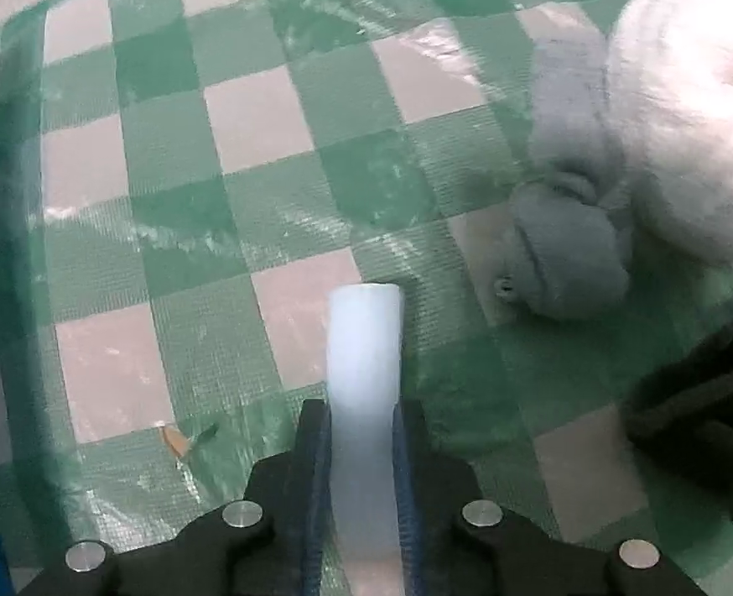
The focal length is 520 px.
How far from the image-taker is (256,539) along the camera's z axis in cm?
7.5

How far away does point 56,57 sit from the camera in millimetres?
153

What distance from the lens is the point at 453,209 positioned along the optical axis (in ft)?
0.493

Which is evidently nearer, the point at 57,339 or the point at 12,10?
the point at 57,339

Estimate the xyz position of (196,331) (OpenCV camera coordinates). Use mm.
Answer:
(-46, 9, 136)

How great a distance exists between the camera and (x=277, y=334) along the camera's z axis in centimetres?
13.8

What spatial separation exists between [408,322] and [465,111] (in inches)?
2.82

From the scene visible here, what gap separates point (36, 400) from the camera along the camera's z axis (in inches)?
4.94

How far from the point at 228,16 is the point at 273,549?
167 millimetres

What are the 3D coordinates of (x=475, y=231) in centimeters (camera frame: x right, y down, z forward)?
(3.2, -2.0, 14.9)

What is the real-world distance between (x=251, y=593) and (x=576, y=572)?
0.166ft

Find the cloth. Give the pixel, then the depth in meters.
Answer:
(209, 136), 0.151 meters

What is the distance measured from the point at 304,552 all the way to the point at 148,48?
6.55 inches

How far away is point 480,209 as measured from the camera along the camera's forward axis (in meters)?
0.150

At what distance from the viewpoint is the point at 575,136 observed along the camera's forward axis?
0.116 meters

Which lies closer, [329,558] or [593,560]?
[593,560]

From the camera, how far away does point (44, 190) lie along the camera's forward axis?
140 millimetres

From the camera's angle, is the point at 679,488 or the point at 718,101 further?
the point at 679,488
